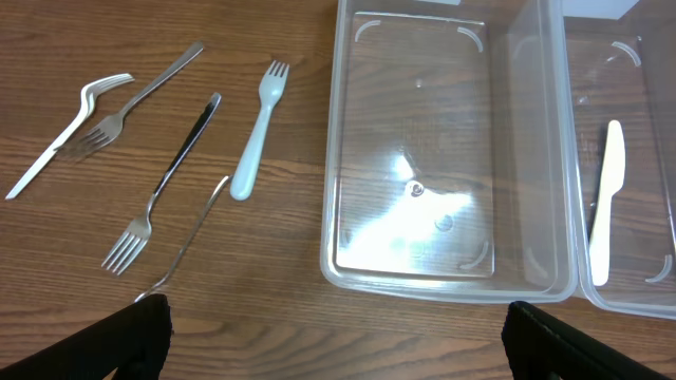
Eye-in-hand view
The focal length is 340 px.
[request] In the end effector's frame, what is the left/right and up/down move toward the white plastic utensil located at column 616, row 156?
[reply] 296 mm right, then 55 mm down
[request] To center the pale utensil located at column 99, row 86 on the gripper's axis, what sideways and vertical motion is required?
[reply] 254 mm left, then 14 mm up
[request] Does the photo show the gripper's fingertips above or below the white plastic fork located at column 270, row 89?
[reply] Below
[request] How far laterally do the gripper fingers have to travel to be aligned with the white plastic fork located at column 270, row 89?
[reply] 74 mm left
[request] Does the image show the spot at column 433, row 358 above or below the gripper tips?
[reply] Below
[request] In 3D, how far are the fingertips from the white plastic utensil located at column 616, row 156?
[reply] Roughly 406 mm
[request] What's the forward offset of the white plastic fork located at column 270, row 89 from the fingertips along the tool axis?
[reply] Roughly 307 mm
